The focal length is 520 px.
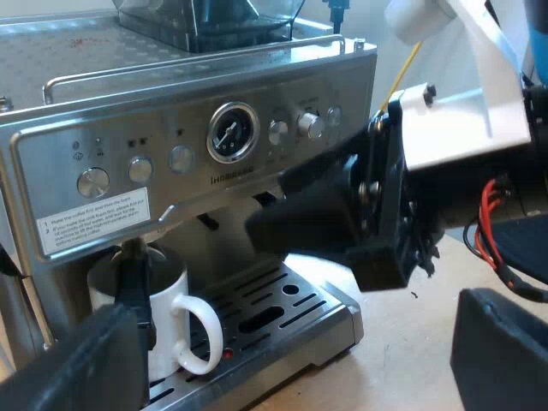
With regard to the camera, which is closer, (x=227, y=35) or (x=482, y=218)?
(x=482, y=218)

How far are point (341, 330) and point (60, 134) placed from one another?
1.167 ft

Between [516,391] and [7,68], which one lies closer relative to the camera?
[516,391]

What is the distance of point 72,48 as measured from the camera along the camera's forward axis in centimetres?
40.7

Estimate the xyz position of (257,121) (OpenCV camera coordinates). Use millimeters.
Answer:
(-17, -70, 375)

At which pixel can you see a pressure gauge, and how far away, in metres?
[233, 133], 0.371 metres

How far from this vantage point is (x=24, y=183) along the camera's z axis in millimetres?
281

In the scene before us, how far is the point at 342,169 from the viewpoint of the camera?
0.837 ft

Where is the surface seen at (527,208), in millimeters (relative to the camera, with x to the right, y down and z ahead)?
(106, -4, 224)

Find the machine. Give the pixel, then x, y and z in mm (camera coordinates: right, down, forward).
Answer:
(193, 193), at (-62, -18, 363)

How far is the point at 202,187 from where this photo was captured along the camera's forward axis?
36.6 centimetres

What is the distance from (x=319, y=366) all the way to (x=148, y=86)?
359mm

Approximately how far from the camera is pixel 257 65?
36.7 cm

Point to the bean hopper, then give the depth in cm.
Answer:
(205, 21), 39.1 cm

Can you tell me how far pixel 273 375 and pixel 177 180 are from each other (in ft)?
0.771

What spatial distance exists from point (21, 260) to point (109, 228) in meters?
0.052

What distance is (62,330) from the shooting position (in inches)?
18.24

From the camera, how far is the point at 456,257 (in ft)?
2.457

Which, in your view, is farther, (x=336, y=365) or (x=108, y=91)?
(x=336, y=365)

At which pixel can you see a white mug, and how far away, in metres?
(171, 317), 0.432 metres

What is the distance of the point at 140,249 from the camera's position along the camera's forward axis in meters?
0.379
